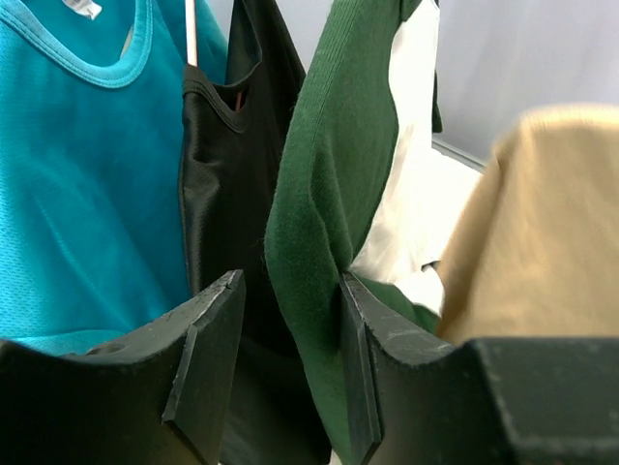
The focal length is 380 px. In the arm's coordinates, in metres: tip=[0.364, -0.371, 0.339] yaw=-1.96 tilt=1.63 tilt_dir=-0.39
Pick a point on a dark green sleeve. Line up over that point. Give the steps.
Dark green sleeve: pixel (319, 223)
Where the gripper would land: (288, 278)
Offset right in the picture ≈ 0.015 m
Offset up in the picture ≈ 0.000 m
Picture right, in the arm's axes = (cos(yaw), sin(yaw)) = (cos(-1.96), sin(-1.96)) = (-0.379, -0.925)
Picture up, in the arm's axes = (-sin(yaw), cos(yaw)) = (0.925, -0.379)
Move = offset right · picture right + offset up · picture up = 0.015 · (-0.379, -0.925) + 0.000 · (0.925, -0.379) = (-0.006, -0.014) m
Target = tip + move = (0.364, -0.371) + (-0.006, -0.014) = (0.358, -0.385) m
Length of the move = √((-0.006)² + (-0.014)²) = 0.015 m
Lined up already (within 0.02 m)? 0.015 < 0.02, so yes
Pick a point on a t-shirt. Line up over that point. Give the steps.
T-shirt: pixel (542, 233)
Where the gripper would land: (288, 278)
Offset right in the picture ≈ 0.154 m
Offset up in the picture ≈ 0.080 m
Picture right, in the arm's axes = (cos(yaw), sin(yaw)) = (cos(-1.96), sin(-1.96)) = (-0.379, -0.925)
Picture up, in the arm's axes = (-sin(yaw), cos(yaw)) = (0.925, -0.379)
Move = offset right · picture right + offset up · picture up = 0.154 · (-0.379, -0.925) + 0.080 · (0.925, -0.379) = (0.016, -0.173) m
Target = tip + move = (0.364, -0.371) + (0.016, -0.173) = (0.380, -0.544) m
Length of the move = √(0.016² + (-0.173)²) = 0.174 m
Lined up already (within 0.02 m)? 0.174 ≥ 0.02, so no
